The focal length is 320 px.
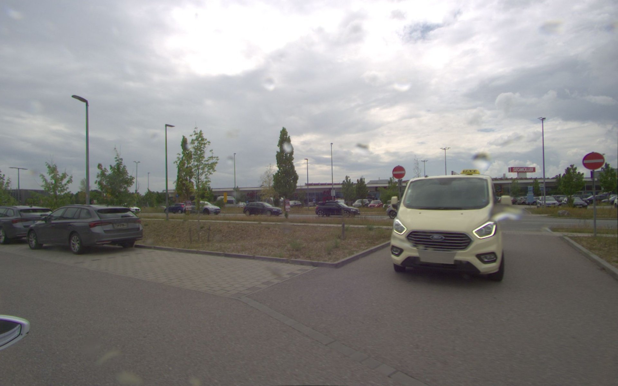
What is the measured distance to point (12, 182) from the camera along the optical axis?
26.6 m

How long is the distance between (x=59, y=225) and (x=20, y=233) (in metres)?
3.38

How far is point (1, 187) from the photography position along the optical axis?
1025 inches

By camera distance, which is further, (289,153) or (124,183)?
(289,153)

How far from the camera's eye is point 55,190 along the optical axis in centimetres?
2218

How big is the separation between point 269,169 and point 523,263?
44.1m

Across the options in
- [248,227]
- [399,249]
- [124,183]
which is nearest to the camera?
[399,249]

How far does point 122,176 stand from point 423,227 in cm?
1957

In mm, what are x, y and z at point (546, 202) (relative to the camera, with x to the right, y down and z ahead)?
(27958, 368, 37264)

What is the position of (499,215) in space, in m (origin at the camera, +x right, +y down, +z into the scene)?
(3.48, 0.30, 5.78)

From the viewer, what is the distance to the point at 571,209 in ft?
101

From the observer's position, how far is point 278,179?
23476 millimetres

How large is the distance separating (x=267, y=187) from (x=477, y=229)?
1794 inches

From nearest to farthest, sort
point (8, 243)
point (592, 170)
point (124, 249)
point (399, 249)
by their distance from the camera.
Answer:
point (399, 249) < point (124, 249) < point (592, 170) < point (8, 243)

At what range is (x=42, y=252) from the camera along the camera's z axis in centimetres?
985

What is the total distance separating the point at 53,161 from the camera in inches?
892

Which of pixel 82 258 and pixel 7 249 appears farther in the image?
pixel 7 249

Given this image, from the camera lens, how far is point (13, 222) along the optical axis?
1226 centimetres

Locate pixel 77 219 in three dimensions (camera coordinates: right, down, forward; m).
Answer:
(-7.13, 0.61, 9.70)

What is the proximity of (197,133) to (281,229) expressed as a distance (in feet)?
21.3

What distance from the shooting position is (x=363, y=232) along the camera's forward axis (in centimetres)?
1412

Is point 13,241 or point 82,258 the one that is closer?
point 82,258

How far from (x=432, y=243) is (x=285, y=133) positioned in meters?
19.5
